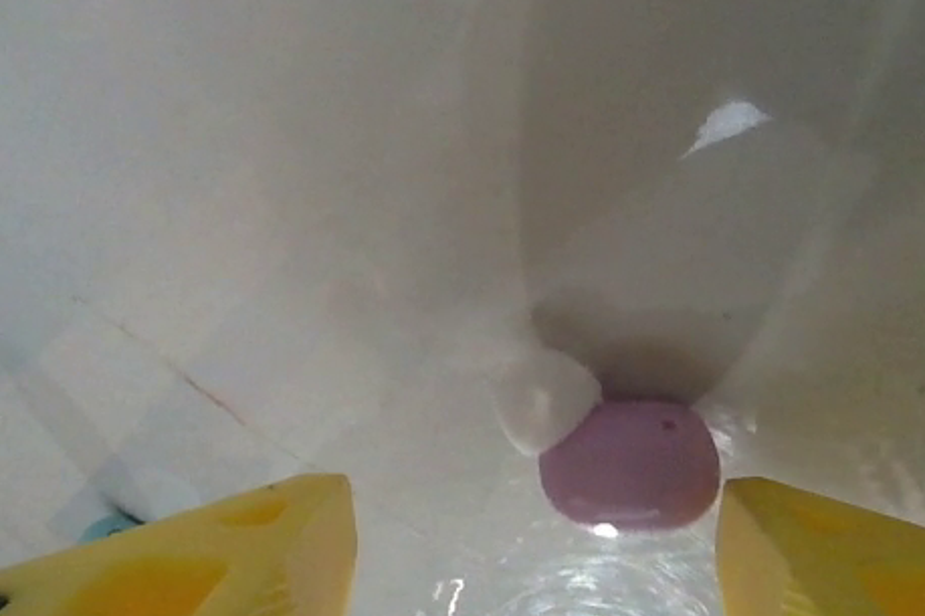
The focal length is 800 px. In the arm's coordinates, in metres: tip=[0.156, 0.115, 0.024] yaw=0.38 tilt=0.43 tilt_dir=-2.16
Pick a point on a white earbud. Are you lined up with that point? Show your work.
White earbud: pixel (546, 398)
Spot straight below the gripper: (539, 506)
Offset right in the image ≈ -0.002 m
Offset up in the image ≈ 0.012 m
Image right, in the arm's axes = (cos(yaw), sin(yaw)) = (cos(0.38), sin(0.38)) = (0.929, 0.371)
Image up, in the arm's axes = (-sin(yaw), cos(yaw)) = (-0.371, 0.929)
Move = offset right × image right + offset up × image up = -0.002 × (0.929, 0.371) + 0.012 × (-0.371, 0.929) = (-0.006, 0.010) m
New position = tip + move = (0.156, 0.115) + (-0.006, 0.010) = (0.150, 0.125) m
Distance to move = √((-0.006)² + 0.010²) = 0.012 m
Lined up (within 0.02 m)? 0.012 < 0.02, so yes
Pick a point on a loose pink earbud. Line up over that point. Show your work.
Loose pink earbud: pixel (631, 463)
Spot straight below the gripper: (539, 506)
Offset right in the image ≈ 0.009 m
Offset up in the image ≈ 0.010 m
Image right, in the arm's axes = (cos(yaw), sin(yaw)) = (cos(0.38), sin(0.38)) = (0.929, 0.371)
Image up, in the arm's axes = (-sin(yaw), cos(yaw)) = (-0.371, 0.929)
Move = offset right × image right + offset up × image up = 0.009 × (0.929, 0.371) + 0.010 × (-0.371, 0.929) = (0.005, 0.013) m
New position = tip + move = (0.156, 0.115) + (0.005, 0.013) = (0.161, 0.128) m
Distance to move = √(0.005² + 0.013²) = 0.014 m
Lined up already (within 0.02 m)? 0.014 < 0.02, so yes
